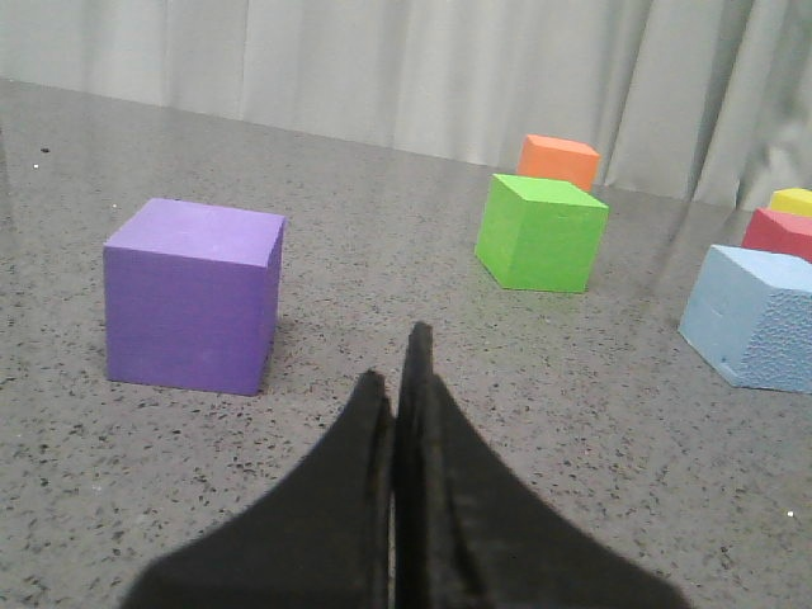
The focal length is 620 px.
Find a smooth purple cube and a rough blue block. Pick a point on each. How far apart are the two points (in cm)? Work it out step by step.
Smooth purple cube: pixel (193, 294), depth ~ 24.0 cm
Rough blue block: pixel (755, 317), depth ~ 32.9 cm
Difference across the image ~ 26.5 cm
Depth difference = 32.9 - 24.0 = 8.9 cm
Total distance = sqrt(difference across the image**2 + depth difference**2) = sqrt(26.5**2 + 8.9**2) = 28.0 cm
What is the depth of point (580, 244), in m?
0.41
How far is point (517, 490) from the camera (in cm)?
8.1
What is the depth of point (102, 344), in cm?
27.7
